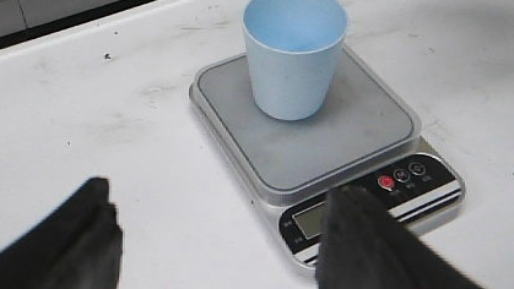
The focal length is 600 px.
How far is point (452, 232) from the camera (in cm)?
43.6
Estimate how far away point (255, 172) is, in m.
0.43
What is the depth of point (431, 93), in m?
0.54
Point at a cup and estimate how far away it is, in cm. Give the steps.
Pixel: (293, 25)
Edge pixels: (246, 42), (336, 64)
Size in the image = sqrt((336 - 246)^2 + (64 - 42)^2) = 93 px
Physical size ≈ 6.6 cm
Depth = focal length * physical size / size in the image = 600 * 6.6 / 93 = 42.6 cm
